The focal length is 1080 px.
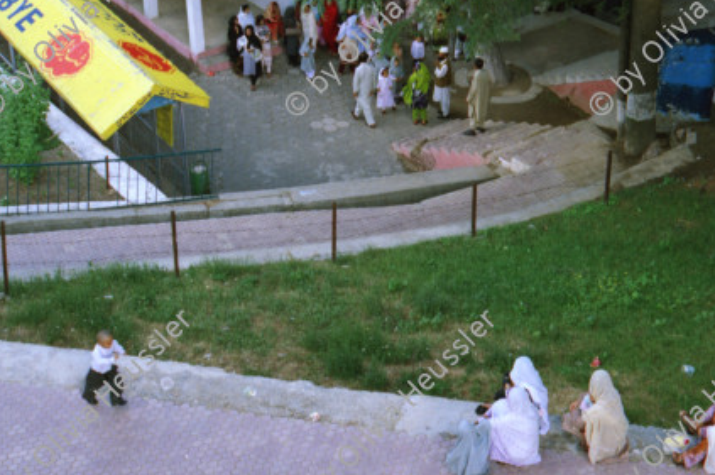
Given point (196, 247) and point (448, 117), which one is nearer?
point (196, 247)

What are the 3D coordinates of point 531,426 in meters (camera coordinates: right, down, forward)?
(1.57, 1.70, 9.72)

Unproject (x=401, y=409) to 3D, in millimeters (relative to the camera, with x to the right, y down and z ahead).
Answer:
(437, 1711, 10776)

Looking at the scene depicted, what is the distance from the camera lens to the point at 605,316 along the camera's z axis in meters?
12.1

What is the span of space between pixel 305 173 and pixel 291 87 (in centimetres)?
341

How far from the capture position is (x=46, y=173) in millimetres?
17086

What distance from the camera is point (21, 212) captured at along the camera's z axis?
1605 cm

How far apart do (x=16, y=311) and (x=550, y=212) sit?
282 inches

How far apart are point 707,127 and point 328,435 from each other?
9.57 m

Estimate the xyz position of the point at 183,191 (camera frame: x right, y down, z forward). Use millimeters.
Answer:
(-2892, -760, 18091)

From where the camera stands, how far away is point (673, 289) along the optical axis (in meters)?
12.6

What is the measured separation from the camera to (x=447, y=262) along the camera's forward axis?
13.5 meters

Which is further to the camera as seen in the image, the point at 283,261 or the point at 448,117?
the point at 448,117

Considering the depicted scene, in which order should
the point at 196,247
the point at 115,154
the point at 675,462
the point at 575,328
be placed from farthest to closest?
1. the point at 115,154
2. the point at 196,247
3. the point at 575,328
4. the point at 675,462

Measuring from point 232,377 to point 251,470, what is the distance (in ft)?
4.68

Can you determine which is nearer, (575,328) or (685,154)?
(575,328)

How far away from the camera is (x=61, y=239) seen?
14929 millimetres

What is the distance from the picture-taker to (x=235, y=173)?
18904mm

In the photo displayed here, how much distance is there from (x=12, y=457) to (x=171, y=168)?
8836 mm

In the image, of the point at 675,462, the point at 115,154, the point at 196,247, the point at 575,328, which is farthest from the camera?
the point at 115,154

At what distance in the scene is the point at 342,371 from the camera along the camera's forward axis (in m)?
11.4

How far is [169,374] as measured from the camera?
1142 cm

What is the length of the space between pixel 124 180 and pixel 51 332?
4.97 m
